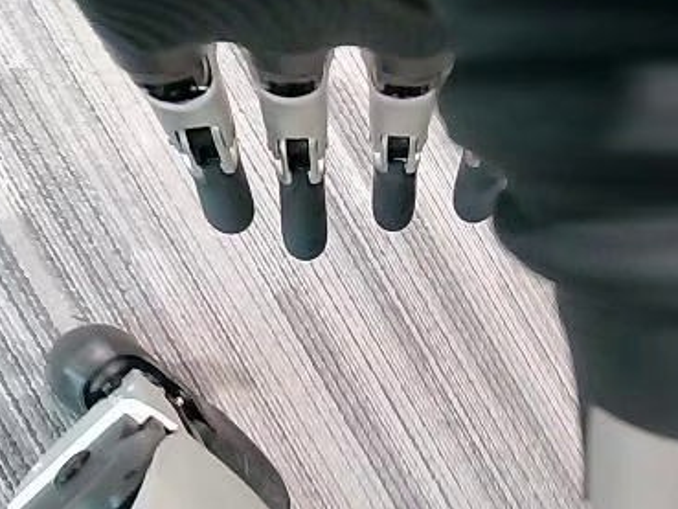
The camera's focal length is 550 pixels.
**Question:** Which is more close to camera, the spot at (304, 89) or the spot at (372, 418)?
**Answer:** The spot at (304, 89)

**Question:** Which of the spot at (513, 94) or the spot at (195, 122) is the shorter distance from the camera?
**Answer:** The spot at (513, 94)

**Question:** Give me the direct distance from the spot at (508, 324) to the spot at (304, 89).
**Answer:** 15.6 inches

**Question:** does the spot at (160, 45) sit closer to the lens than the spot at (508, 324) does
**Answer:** Yes

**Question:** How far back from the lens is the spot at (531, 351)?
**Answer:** 18.9 inches

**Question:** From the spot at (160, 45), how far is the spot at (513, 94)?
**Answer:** 2.2 inches

